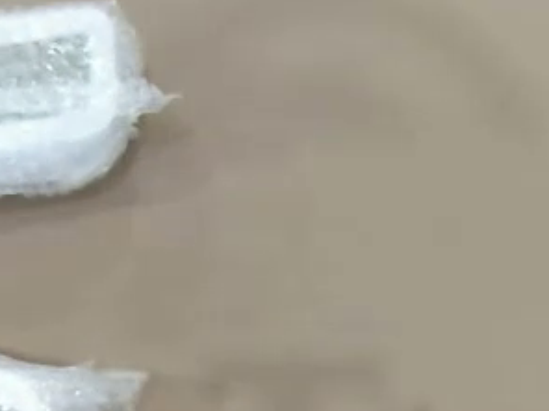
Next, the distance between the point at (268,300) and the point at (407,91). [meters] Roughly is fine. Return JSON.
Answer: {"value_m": 0.13}
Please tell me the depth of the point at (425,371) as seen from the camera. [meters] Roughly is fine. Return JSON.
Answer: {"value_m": 0.31}
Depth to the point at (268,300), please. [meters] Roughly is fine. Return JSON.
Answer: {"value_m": 0.33}
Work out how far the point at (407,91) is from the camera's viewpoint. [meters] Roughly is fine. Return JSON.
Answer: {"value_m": 0.35}
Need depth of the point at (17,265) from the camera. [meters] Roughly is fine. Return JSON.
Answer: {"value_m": 0.34}
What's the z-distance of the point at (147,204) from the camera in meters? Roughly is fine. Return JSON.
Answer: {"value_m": 0.35}
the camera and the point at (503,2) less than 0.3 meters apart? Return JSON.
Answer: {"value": false}
